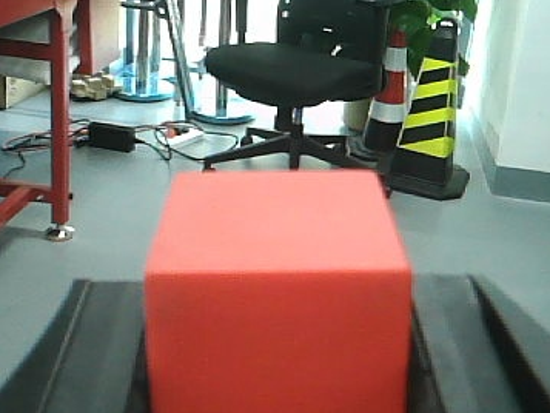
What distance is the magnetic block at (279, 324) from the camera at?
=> 106mm or so.
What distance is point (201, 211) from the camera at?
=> 101mm or so.
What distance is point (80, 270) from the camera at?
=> 2076mm or so.
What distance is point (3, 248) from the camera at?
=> 2161mm or so.
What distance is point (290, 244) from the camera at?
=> 98mm or so.
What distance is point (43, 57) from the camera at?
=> 1995mm or so.
